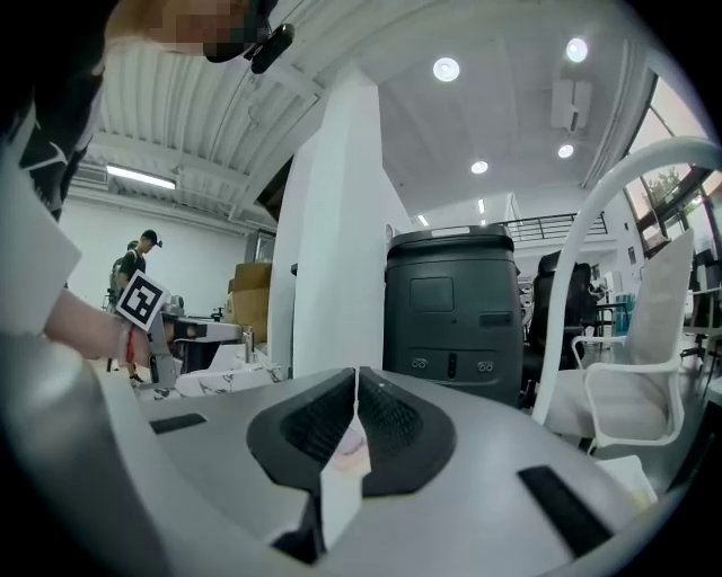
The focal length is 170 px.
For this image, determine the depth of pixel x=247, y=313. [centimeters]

127.6 cm.

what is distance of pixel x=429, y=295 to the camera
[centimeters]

60.5 cm.

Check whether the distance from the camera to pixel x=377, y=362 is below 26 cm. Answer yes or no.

No.

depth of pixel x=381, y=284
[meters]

0.629 m.

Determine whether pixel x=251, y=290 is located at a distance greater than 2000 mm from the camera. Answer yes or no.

No.

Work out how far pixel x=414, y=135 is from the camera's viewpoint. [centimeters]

347.9 cm.

